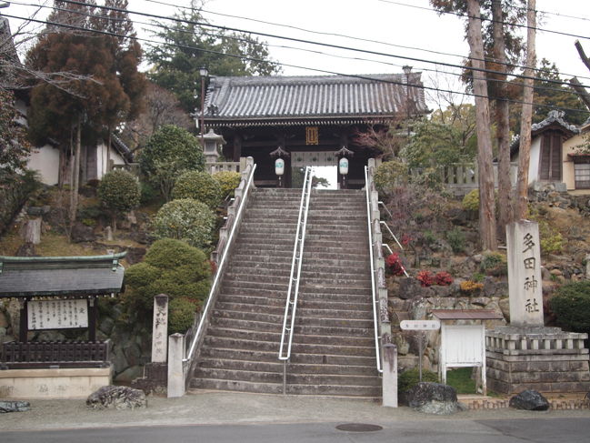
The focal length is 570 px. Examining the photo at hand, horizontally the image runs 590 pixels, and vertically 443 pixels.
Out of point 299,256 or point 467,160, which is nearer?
point 299,256

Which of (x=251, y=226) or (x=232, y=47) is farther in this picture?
(x=232, y=47)

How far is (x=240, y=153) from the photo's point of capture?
29752 millimetres

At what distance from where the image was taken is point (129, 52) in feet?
71.7

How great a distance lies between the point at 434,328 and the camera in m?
12.0

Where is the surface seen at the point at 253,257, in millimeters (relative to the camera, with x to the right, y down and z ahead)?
(-1320, 1148, 18110)

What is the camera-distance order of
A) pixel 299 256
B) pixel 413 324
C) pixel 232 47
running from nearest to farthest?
pixel 413 324 → pixel 299 256 → pixel 232 47

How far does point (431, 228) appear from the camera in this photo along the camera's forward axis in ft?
68.0

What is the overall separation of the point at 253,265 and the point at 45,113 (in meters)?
9.25

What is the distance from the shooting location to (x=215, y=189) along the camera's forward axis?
69.0ft

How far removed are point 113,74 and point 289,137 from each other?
10.8m

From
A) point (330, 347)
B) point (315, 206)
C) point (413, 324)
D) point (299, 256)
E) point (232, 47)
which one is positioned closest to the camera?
point (413, 324)

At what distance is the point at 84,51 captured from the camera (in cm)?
2021

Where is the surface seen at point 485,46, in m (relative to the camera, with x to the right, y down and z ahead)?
(7.45, -6.84, 22.49)

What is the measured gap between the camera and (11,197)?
18.0 meters

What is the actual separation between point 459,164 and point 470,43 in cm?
499

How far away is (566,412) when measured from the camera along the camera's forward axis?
11.6m

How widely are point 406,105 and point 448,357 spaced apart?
57.5ft

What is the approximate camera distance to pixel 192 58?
44.5 metres

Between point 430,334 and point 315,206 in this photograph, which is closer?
point 430,334

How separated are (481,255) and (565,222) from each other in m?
5.52

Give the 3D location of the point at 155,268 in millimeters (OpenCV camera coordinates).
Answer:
(-3542, 1197, 14518)

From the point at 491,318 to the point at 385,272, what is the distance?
19.8 feet
